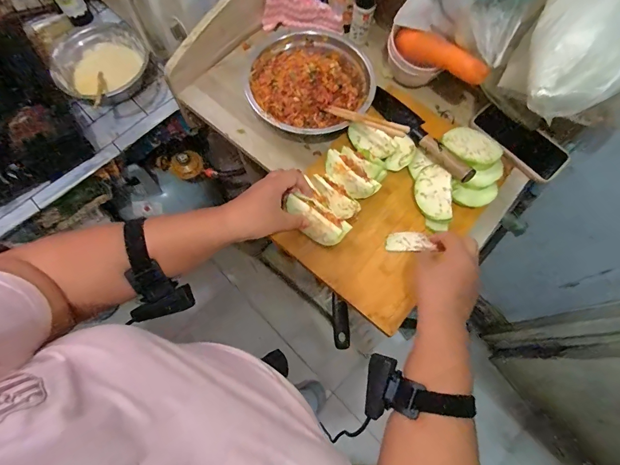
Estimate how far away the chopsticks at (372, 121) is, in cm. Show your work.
Endpoints: (324, 109), (407, 133)
Physical size: about 12.9 cm
Apparent size = sqrt((407 - 324)^2 + (133 - 109)^2) = 86 px
Focal length: about 350 px
Distance from the camera = focal length * physical size / apparent size = 350 * 12.9 / 86 = 52.5 cm
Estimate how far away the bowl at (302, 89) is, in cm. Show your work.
Endpoints: (245, 87), (376, 87)
Physical size: about 22.0 cm
Apparent size = 376 - 245 = 131 px
Distance from the camera = focal length * physical size / apparent size = 350 * 22.0 / 131 = 58.8 cm
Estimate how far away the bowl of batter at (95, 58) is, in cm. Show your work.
Endpoints: (49, 63), (148, 63)
Physical size: about 23.0 cm
Apparent size = 148 - 49 = 99 px
Distance from the camera = focal length * physical size / apparent size = 350 * 23.0 / 99 = 81.3 cm
